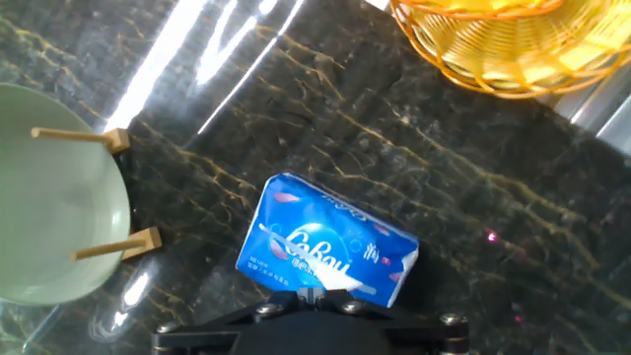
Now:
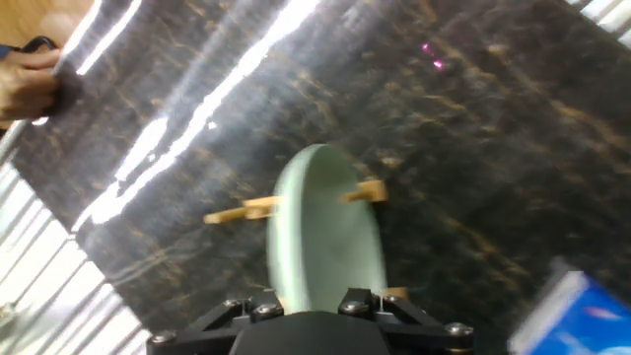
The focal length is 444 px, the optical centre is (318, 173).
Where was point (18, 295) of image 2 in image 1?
out of view
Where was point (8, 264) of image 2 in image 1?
out of view
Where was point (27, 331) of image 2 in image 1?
out of view
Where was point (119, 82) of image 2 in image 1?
out of view
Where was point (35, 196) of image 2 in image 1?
out of view
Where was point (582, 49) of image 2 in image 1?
out of view
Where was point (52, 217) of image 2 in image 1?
out of view
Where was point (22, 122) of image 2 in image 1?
out of view
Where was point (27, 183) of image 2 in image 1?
out of view
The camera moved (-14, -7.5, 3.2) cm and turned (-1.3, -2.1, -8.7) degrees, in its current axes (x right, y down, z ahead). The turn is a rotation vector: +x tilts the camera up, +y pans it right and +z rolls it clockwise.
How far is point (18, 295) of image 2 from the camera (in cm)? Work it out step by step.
Match in image 1: out of view, so can't triangulate
Depth by eye ≈ 66.3 cm
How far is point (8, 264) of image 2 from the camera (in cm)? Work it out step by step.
Match in image 1: out of view, so can't triangulate
Depth by eye ≈ 66.6 cm
